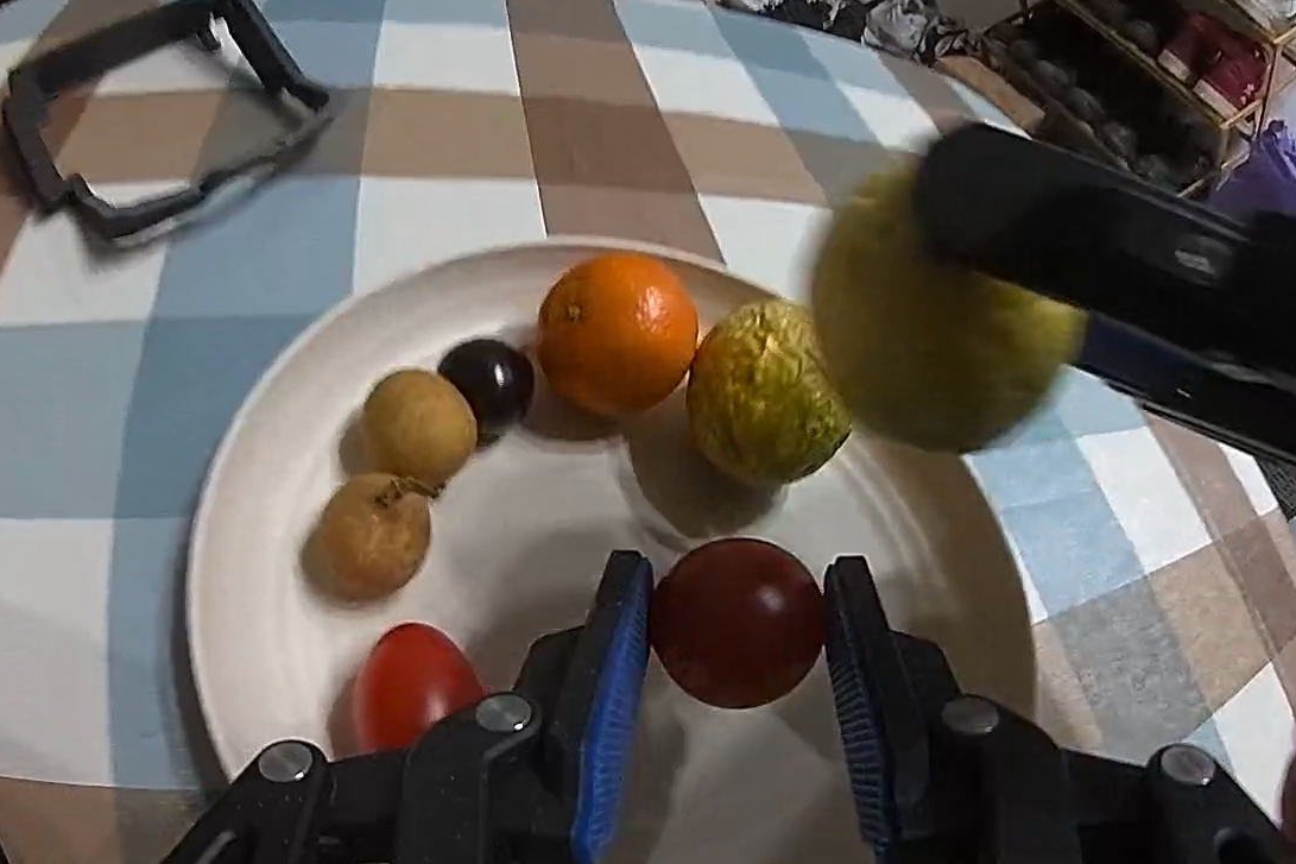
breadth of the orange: 3.9 centimetres.
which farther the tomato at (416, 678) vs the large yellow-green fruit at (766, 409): The large yellow-green fruit.
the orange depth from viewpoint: 17.4 centimetres.
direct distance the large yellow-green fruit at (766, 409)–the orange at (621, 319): 4.1 centimetres.
